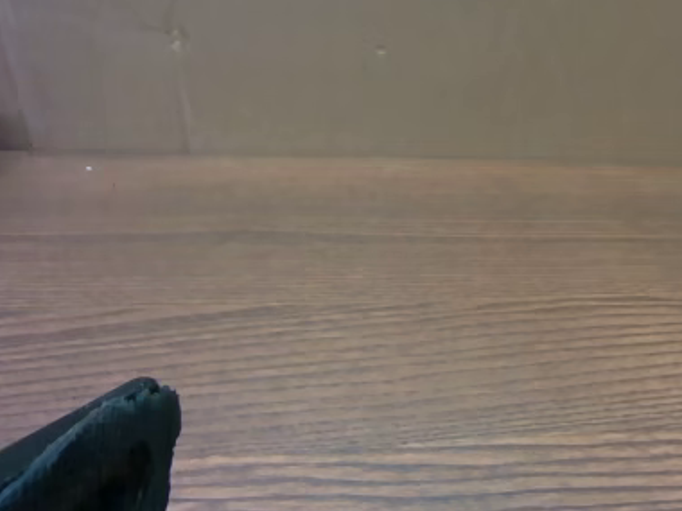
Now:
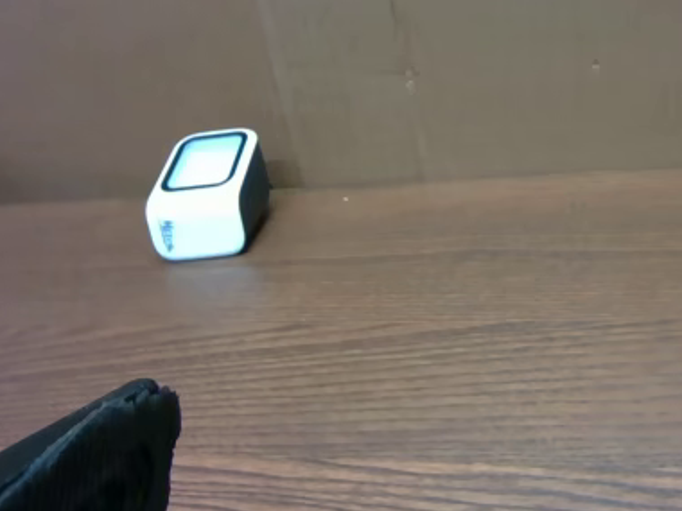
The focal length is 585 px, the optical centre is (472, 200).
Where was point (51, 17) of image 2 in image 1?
out of view
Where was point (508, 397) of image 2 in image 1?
[257, 384]
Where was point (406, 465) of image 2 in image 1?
hidden
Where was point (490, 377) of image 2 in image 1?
[239, 364]
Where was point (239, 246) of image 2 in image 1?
out of view
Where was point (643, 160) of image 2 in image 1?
[422, 149]
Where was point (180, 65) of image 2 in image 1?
out of view
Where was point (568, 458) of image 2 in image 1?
[313, 442]
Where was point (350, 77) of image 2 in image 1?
[101, 28]
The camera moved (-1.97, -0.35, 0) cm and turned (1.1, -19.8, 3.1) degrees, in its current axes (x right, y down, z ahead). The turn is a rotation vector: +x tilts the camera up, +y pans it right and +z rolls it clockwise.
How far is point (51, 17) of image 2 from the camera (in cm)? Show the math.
Match in image 1: out of view, so can't triangulate
Estimated depth ≈ 64.3 cm
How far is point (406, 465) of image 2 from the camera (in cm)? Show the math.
Match in image 1: hidden, so can't triangulate
Estimated depth ≈ 31.0 cm
